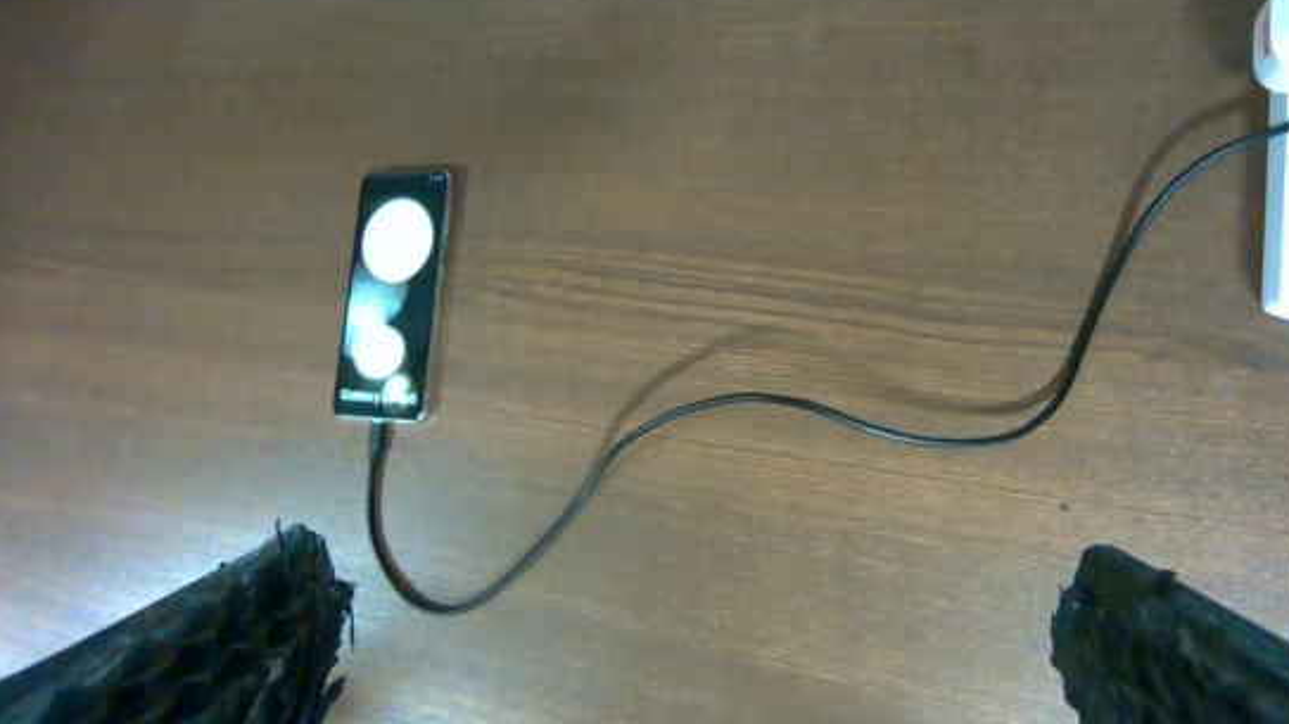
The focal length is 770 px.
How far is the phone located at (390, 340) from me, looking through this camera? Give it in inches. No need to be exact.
Roughly 20in from the viewpoint.
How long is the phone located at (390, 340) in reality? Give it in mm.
I'd say 167mm.
